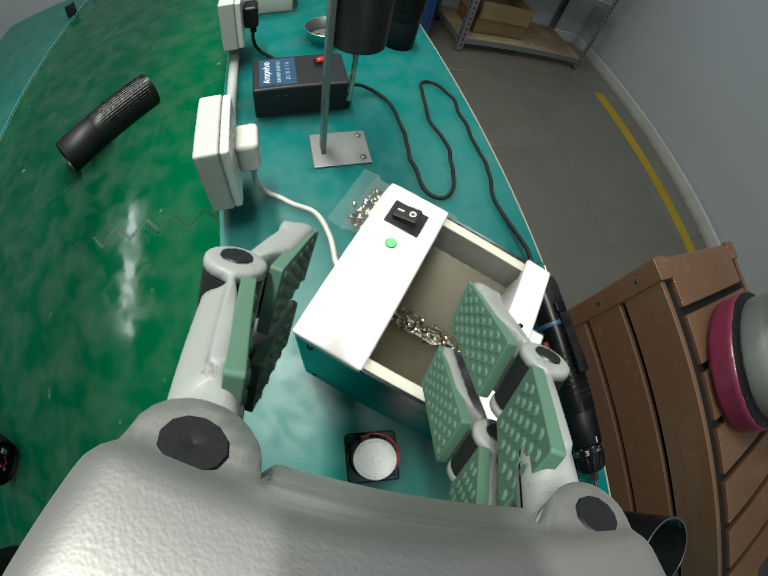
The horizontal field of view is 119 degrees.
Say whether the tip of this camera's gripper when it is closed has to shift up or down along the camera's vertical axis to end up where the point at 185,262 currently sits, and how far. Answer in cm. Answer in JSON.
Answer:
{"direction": "up", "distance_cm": 4.4}

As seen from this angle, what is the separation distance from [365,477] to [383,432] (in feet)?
0.173

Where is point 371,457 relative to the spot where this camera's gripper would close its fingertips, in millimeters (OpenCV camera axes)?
(-7, 132, 171)

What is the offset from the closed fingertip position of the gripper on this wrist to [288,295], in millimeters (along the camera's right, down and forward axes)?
(-24, -14, -22)

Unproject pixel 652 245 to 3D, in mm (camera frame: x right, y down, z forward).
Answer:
(1381, -219, 1540)

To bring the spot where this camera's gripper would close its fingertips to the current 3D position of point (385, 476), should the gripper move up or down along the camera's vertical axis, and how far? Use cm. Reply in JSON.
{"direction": "down", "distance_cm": 15.0}

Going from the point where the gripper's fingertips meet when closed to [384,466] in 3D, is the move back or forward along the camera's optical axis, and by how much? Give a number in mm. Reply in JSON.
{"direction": "forward", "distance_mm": 170}

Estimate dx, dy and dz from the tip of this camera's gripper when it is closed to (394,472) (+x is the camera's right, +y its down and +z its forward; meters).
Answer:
(0.014, 0.160, 0.194)

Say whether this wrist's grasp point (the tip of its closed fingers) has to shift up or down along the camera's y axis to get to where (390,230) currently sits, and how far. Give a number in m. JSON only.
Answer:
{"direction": "up", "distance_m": 0.054}

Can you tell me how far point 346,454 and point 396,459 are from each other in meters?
0.050

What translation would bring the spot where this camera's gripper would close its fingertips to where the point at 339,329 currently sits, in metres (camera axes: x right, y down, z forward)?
(-0.022, 0.008, 0.085)

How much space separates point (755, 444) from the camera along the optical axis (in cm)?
28.2

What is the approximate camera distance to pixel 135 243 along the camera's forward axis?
14.45 inches

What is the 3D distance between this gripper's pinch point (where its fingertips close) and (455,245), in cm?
16.0

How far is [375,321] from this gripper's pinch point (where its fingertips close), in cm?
9.1

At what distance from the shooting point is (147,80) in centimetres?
39.9

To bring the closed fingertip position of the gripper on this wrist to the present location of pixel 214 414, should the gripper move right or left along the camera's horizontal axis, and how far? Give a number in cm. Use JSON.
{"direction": "left", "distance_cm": 1.7}

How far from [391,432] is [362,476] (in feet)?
0.182

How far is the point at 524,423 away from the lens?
7.3cm

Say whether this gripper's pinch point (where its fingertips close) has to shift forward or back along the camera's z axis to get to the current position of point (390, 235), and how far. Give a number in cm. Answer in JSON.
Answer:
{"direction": "forward", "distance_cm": 11.5}
